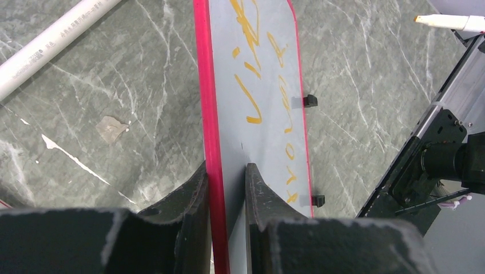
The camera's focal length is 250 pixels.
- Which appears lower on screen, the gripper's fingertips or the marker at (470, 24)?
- The gripper's fingertips are lower in the picture.
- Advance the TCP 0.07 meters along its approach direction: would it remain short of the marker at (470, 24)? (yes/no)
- yes
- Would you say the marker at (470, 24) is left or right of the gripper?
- Right, I think.
